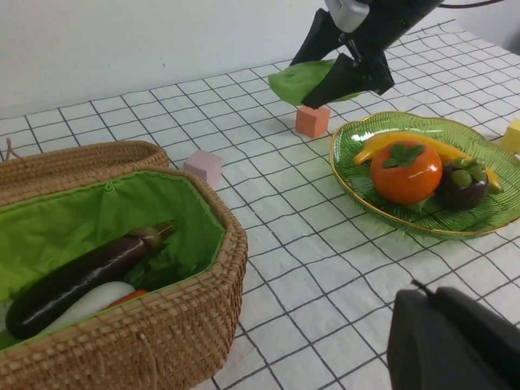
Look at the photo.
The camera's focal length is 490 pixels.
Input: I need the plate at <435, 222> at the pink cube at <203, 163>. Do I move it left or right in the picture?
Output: left
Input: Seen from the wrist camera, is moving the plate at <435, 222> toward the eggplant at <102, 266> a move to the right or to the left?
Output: left
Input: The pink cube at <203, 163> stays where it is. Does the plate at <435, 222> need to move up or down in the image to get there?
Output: up
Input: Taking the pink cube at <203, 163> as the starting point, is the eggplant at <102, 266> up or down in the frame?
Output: down
